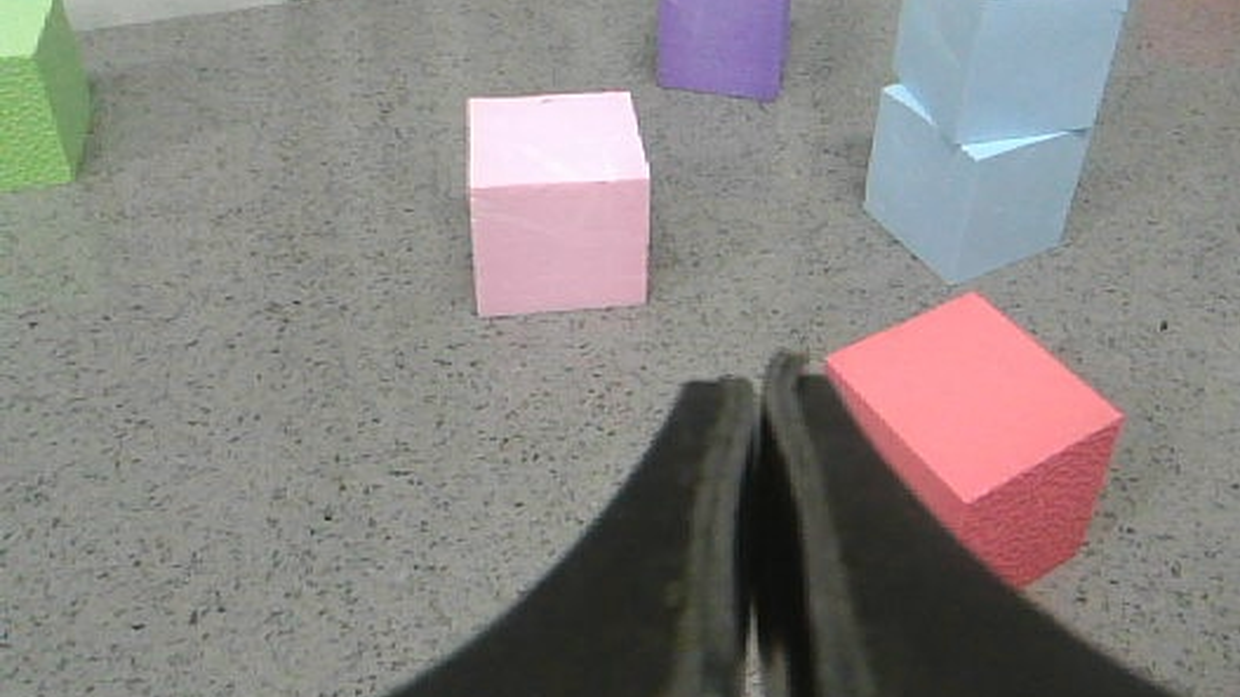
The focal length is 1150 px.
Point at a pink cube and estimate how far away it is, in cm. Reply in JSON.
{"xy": [556, 161], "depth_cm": 40.9}
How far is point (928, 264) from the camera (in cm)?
46.8
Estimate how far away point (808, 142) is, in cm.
54.1
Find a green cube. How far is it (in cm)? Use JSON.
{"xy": [43, 85], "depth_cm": 45.1}
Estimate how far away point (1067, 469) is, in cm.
32.4
